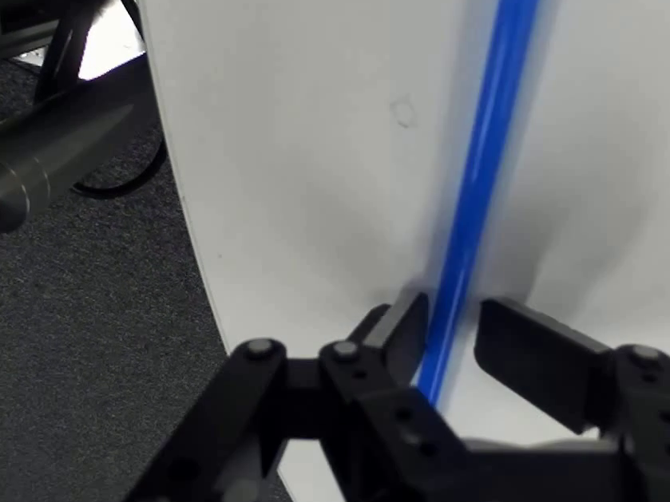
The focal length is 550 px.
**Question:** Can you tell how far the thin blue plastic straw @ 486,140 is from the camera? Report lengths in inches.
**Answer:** Approx. 5.2 in

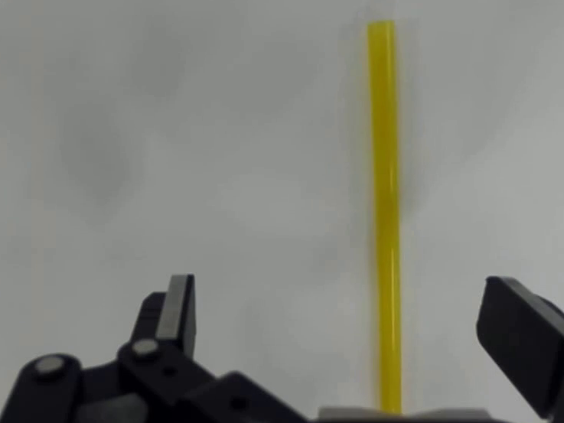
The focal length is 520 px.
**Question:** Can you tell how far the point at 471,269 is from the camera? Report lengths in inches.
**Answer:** Approx. 7.7 in

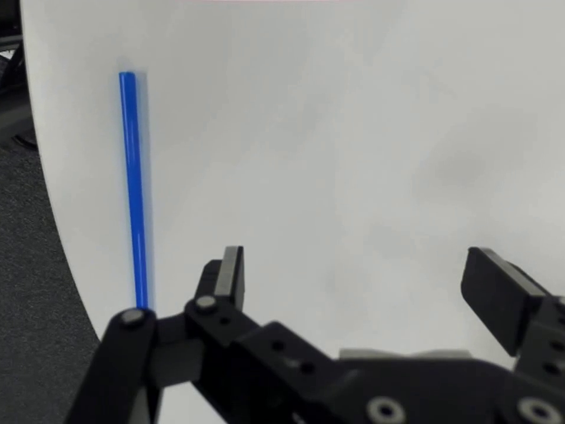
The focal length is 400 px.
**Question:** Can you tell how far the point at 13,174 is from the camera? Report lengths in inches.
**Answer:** Approx. 44.9 in

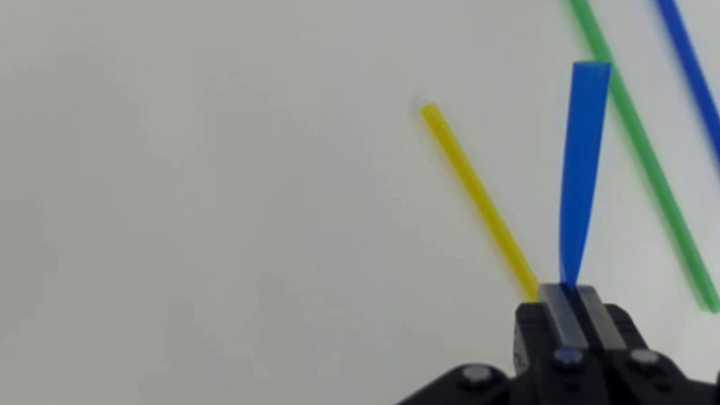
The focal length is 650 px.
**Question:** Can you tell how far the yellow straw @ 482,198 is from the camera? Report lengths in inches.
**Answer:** Approx. 12.7 in

